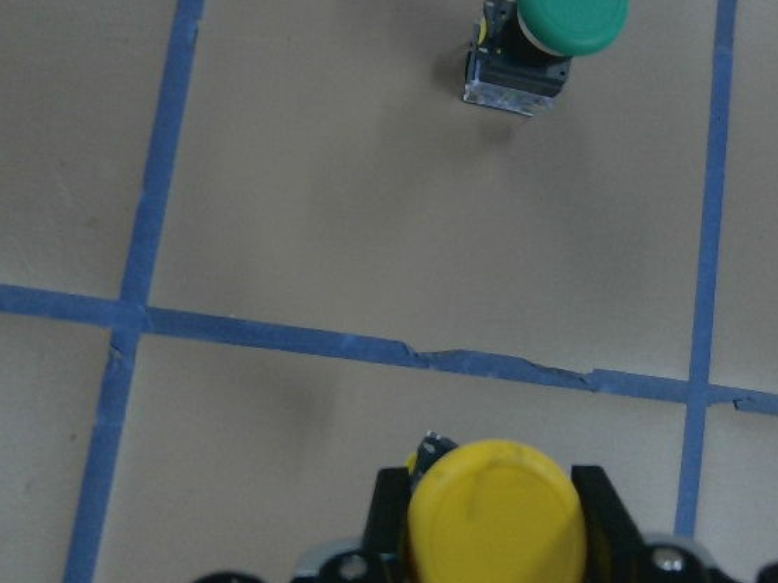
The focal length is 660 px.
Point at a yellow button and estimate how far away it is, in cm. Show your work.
Position in the image: (496, 514)
Edge pixels: (409, 525), (582, 525)
Size in pixels = 582 - 409 = 173 px
True size ≈ 3.6 cm
Distance from the camera = focal length · true size / size in pixels = 660 · 3.6 / 173 = 13.7 cm
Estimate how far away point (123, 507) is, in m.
0.237
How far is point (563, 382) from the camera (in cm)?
27.7
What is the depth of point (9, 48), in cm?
24.0
